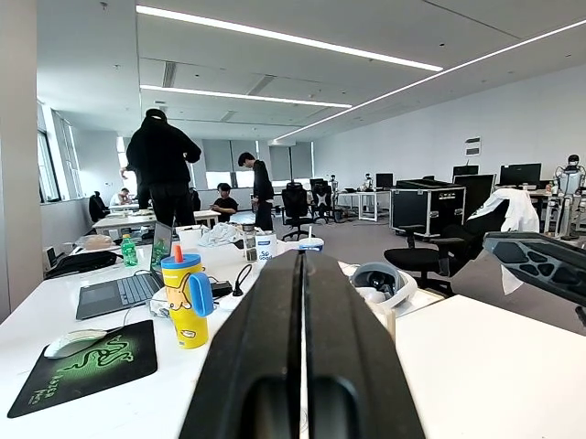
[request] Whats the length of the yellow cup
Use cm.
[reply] It's about 20.9 centimeters long.
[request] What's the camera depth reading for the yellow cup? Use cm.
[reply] 61.2 centimeters from the camera.
